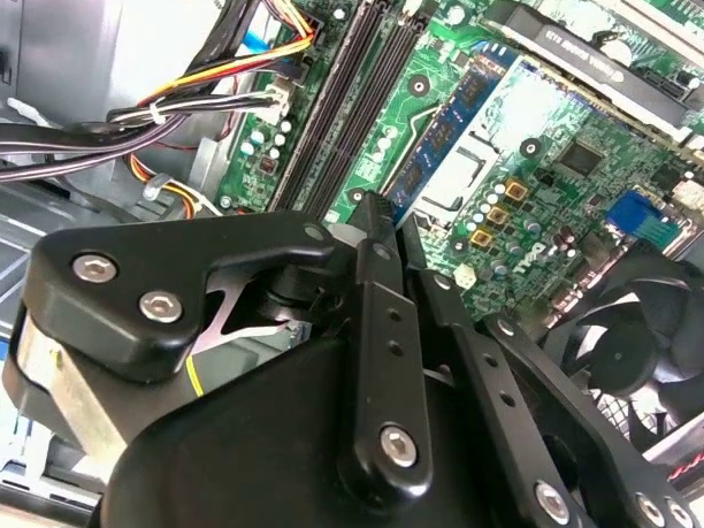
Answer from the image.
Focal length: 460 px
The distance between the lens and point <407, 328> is 9.4 centimetres.
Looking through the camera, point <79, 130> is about 20.2 centimetres away.
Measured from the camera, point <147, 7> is 25.2 centimetres away.
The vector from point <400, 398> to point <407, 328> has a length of 2.2 centimetres.
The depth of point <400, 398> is 7.5 centimetres.
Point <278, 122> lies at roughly 26.2 centimetres from the camera.
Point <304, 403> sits 7.4 centimetres from the camera.
